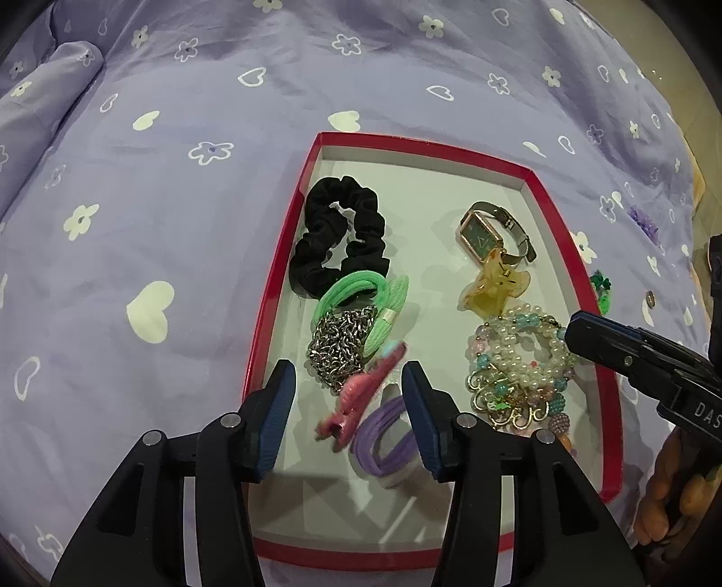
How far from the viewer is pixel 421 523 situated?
0.332ft

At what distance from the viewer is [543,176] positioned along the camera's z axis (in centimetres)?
24.7

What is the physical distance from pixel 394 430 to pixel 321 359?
0.165ft

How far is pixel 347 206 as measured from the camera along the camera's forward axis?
6.85 inches

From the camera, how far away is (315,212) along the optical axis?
177mm

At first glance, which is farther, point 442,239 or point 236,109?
point 236,109

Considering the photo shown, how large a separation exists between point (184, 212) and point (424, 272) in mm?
178

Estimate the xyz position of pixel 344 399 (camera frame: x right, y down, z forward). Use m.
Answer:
(-0.002, 0.045, 0.117)

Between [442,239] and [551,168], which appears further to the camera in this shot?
[551,168]

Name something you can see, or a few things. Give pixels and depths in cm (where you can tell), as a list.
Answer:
- silver chain (336, 348)
- watch (484, 233): 17.2 cm
- purple hair tie (384, 440)
- black scrunchie (340, 234): 17.2 cm
- purple bedspread (158, 203): 17.6 cm
- red-rimmed tray (275, 276): 14.1 cm

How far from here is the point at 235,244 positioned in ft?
0.56

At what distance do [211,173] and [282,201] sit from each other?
73 mm

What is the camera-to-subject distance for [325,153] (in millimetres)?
229

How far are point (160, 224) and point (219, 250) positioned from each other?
60mm

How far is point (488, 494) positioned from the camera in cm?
4.6

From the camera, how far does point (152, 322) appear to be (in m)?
0.14

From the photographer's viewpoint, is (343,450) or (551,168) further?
(551,168)

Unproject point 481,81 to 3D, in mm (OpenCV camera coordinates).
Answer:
(208, -336, 300)
